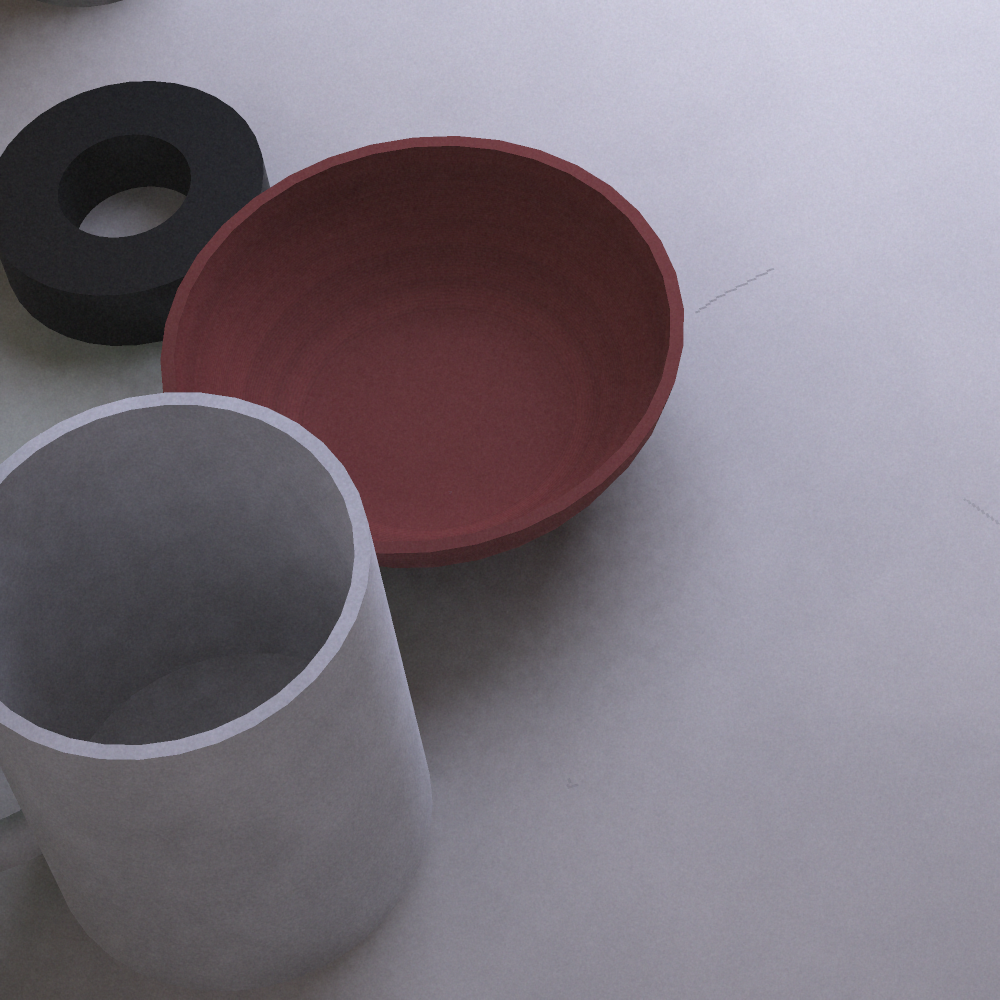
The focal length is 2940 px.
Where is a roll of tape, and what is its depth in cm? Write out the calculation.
Pixel: (104, 164)
Edges: (33, 316), (192, 88)
Size in pixels = sqrt((192 - 33)^2 + (316 - 88)^2) = 278 px
Physical size: about 6.8 cm
Depth = focal length * physical size / size in pixels = 2940 * 6.8 / 278 = 71.9 cm
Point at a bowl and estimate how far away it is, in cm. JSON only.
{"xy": [442, 334], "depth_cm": 67.9}
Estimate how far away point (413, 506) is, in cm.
65.2
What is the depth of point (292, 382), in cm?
67.2
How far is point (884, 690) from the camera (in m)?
0.617
